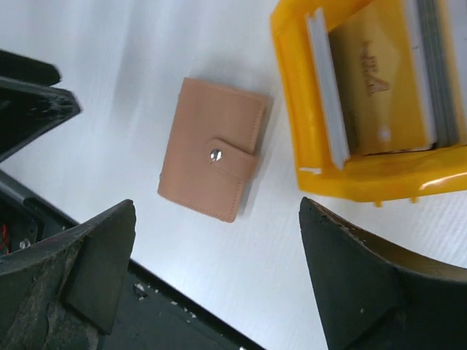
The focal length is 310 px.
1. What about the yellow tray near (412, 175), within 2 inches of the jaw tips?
No.
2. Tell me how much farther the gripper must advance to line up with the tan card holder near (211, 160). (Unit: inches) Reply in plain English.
Depth-wise, along the approach, the tan card holder lies in front of the fingers by 3.2 inches.
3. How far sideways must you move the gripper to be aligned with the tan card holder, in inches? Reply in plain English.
For the fingers to line up with the tan card holder, the hand should shift 0.3 inches to the left.
